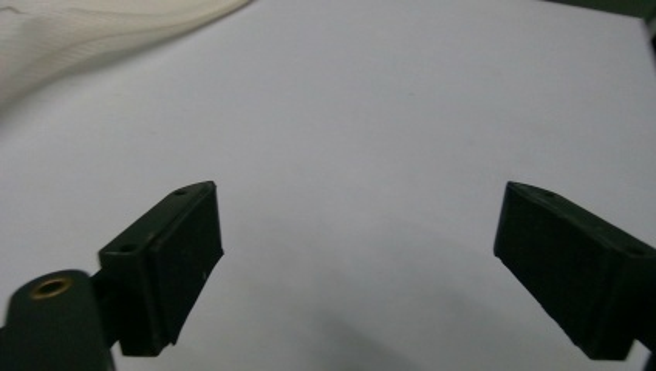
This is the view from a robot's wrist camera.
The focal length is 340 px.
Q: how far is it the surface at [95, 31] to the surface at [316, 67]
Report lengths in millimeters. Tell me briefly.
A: ~179 millimeters
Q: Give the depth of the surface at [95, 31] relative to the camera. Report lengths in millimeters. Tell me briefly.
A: 264 millimeters from the camera.
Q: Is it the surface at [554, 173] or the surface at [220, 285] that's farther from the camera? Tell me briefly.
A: The surface at [554, 173] is further away.
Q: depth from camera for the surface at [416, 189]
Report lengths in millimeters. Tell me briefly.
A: The surface at [416, 189] sits about 186 millimeters away.
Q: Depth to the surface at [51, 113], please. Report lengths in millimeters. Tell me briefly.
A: It's roughly 209 millimeters from the lens.
